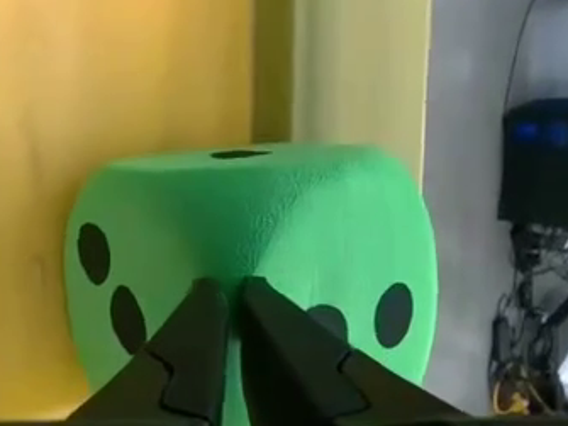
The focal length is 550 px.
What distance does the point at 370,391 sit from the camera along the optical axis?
66 millimetres

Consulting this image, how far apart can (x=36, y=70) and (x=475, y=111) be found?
7.371 ft

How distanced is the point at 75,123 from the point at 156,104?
0.03m

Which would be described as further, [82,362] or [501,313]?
[501,313]

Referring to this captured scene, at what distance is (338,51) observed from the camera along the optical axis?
193 millimetres

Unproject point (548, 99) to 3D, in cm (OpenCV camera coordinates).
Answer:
(107.1, -46.9, 248.6)

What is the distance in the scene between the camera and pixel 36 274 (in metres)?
0.15

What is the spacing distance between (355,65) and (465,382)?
96.50 inches

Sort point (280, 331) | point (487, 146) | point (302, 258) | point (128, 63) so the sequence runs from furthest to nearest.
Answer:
point (487, 146), point (128, 63), point (302, 258), point (280, 331)

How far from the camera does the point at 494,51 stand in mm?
2299

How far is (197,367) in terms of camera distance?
0.07 metres

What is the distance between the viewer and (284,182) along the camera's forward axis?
0.12m

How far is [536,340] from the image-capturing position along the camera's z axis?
9.335 feet

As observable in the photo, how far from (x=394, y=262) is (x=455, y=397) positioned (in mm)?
2431

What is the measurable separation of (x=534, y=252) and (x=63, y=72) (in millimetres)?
2660

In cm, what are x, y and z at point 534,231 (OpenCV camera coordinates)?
(103.4, 7.8, 252.0)

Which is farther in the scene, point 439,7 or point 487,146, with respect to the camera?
point 487,146

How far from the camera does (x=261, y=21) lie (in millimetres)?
208

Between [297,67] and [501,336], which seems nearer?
[297,67]

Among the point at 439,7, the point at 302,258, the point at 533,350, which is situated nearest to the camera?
the point at 302,258

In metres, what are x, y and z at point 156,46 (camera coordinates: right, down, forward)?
(-0.042, -0.055, 0.179)

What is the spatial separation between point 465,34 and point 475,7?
0.12 meters

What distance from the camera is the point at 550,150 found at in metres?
2.26
